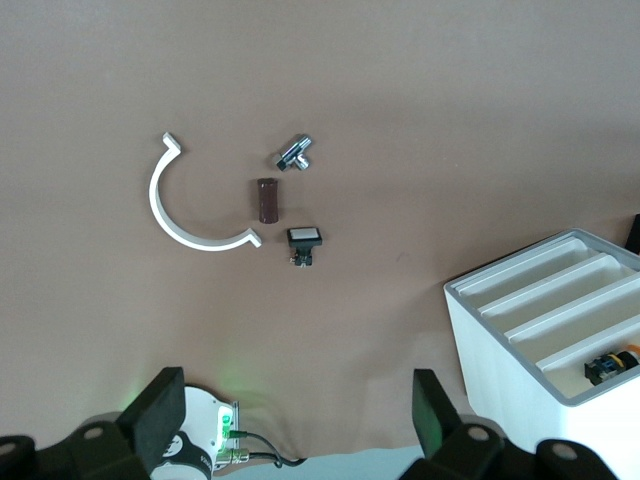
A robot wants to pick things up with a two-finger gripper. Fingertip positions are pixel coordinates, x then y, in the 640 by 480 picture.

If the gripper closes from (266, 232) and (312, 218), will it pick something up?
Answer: No

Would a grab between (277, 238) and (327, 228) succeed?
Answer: Yes

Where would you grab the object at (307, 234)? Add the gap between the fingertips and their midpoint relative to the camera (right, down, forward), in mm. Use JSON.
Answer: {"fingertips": [[296, 221], [302, 268]], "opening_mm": 84, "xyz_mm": [-37, 3, 613]}

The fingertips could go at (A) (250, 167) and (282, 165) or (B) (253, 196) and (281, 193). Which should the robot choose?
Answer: B

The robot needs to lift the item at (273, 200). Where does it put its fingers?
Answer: [[252, 200], [283, 198]]

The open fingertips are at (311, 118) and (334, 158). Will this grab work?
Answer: No

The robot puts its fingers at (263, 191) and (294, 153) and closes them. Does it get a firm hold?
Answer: No

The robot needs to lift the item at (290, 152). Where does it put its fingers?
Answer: [[284, 140], [308, 171]]

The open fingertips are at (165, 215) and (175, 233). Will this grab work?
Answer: No

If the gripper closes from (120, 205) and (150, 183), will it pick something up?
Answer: No

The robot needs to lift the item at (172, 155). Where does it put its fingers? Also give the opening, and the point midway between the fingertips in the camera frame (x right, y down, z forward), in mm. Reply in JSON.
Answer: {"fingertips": [[155, 231], [181, 213]], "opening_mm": 47, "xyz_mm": [-222, -31, 555]}

